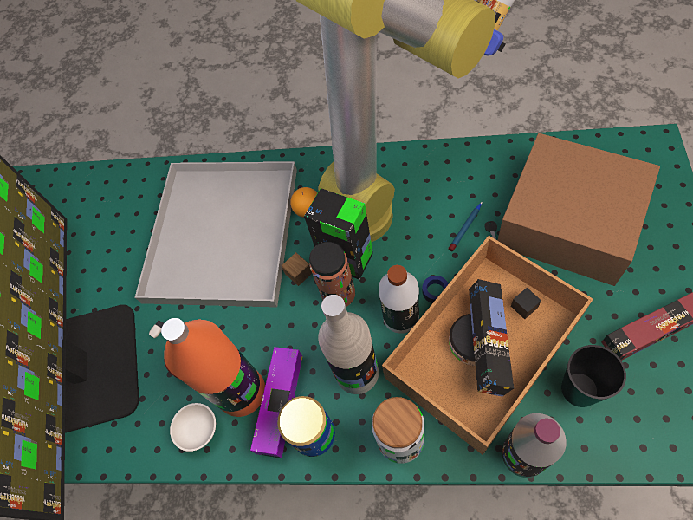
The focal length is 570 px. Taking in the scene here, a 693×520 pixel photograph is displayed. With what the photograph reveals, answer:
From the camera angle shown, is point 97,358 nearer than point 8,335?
No

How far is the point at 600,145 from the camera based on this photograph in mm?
1152

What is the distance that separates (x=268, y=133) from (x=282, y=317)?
4.108ft

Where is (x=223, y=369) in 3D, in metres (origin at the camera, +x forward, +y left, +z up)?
(0.806, 0.173, -0.155)

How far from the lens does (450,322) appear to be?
1013 millimetres

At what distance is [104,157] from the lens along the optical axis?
7.194 ft

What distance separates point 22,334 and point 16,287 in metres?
0.075

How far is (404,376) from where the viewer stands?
0.978m

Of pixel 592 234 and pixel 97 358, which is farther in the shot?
pixel 97 358

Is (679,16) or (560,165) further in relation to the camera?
(679,16)

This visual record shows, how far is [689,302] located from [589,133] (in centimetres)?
40.7

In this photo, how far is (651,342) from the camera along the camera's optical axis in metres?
0.930

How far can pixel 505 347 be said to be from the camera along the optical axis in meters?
0.901

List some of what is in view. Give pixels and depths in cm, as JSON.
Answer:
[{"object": "tray", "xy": [219, 235], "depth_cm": 115.7}, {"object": "box", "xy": [341, 227], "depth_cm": 92.5}, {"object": "cup", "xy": [592, 376], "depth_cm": 93.0}, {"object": "bottle", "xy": [212, 366], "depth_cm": 77.8}]

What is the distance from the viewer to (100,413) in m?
1.005

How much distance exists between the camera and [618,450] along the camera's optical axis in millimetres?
887

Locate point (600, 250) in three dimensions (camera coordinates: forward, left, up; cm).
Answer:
(94.0, -42.0, 1.6)

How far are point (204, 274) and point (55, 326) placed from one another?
27.9cm
